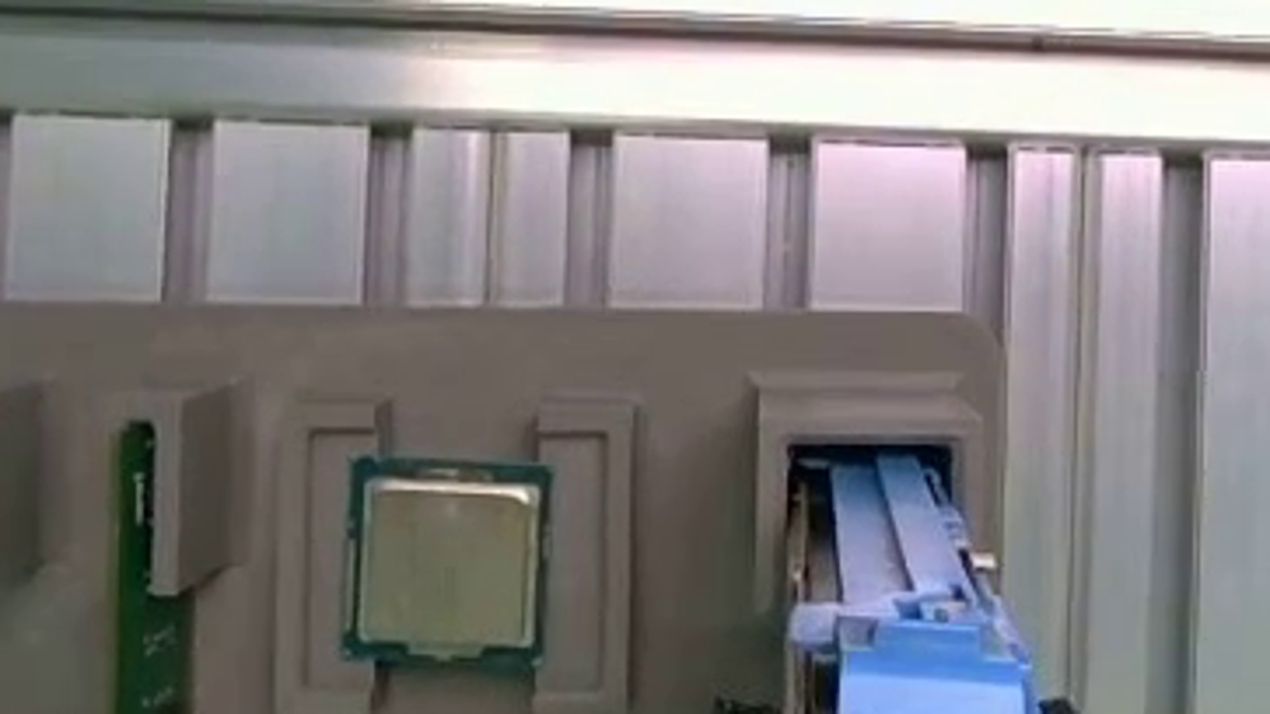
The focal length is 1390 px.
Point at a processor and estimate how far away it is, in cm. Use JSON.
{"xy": [446, 561], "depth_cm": 25.1}
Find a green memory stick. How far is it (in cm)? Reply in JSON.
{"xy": [141, 712], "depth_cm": 24.4}
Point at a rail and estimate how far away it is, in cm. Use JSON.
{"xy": [911, 712], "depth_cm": 12.7}
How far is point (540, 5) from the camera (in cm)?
27.6
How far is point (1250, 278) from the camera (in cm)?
28.0
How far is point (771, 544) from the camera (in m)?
0.24
